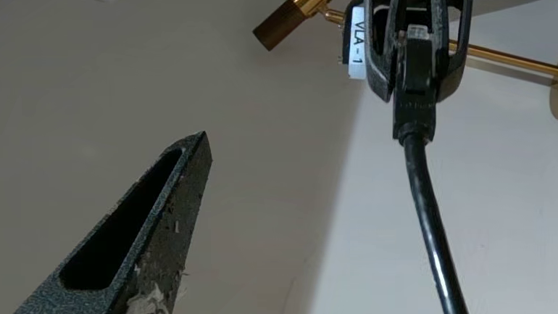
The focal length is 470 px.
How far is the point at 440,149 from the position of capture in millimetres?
586

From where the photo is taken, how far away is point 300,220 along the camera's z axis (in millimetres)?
544

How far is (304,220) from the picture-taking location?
0.544 m

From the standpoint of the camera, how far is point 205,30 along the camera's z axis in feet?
2.186

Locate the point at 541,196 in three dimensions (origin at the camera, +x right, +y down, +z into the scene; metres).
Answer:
(0.334, 0.049, 0.553)

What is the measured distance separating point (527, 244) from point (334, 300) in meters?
0.243

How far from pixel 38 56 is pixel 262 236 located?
37.1 cm

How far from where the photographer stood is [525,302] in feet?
1.607

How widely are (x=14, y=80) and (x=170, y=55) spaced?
0.606 feet

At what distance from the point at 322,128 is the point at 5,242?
1.194 ft

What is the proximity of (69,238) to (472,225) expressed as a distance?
0.449 meters

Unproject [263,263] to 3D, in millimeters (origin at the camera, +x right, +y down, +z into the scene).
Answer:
(-15, 117, 521)

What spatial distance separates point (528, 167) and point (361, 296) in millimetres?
282

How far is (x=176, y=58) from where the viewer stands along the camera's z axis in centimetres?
64.4

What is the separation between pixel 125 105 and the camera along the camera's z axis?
609 mm

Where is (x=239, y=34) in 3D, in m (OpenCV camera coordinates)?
(-0.050, -0.167, 0.664)

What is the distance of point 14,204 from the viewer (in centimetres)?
54.7

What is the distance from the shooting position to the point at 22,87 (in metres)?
0.623
